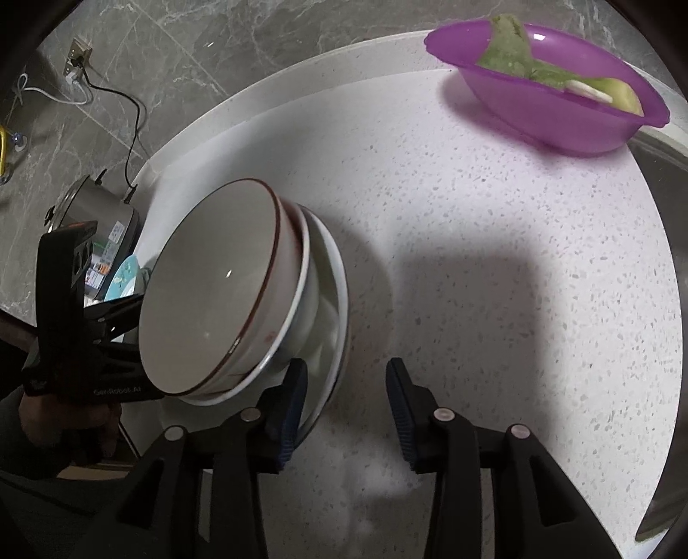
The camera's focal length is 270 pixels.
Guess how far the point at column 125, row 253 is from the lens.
Approx. 394 mm

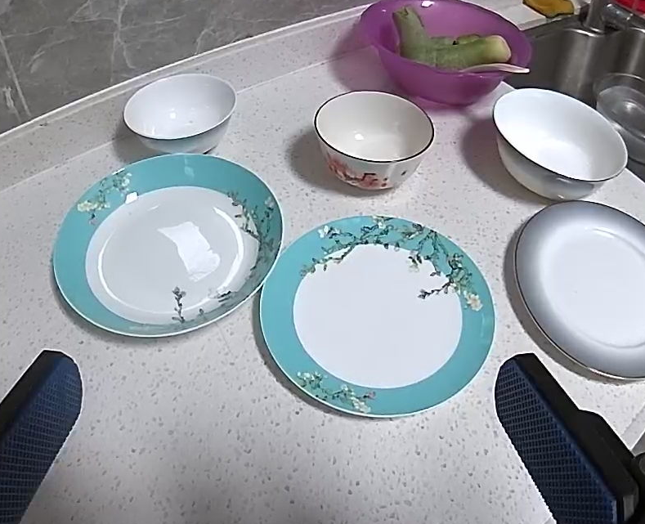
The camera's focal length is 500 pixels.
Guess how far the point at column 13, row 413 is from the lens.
Approx. 78 mm

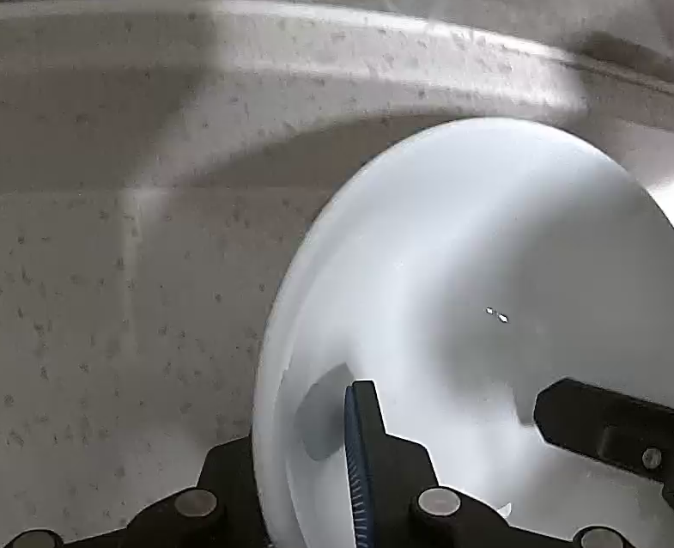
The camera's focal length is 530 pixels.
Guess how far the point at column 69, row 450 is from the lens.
Approx. 103 mm

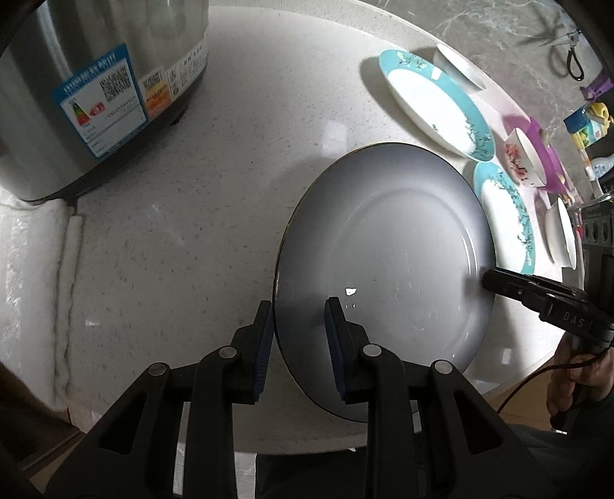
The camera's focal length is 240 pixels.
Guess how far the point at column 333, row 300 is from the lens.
Approx. 113 mm

